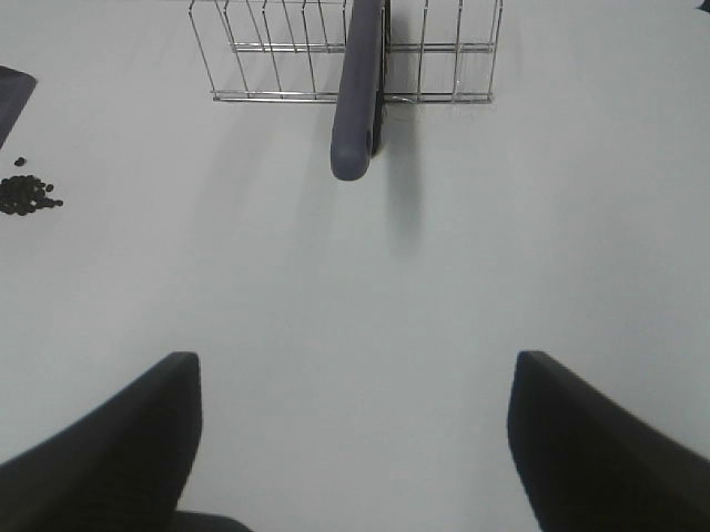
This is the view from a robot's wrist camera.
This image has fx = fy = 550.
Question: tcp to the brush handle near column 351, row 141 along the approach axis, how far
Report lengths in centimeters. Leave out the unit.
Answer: 27.9

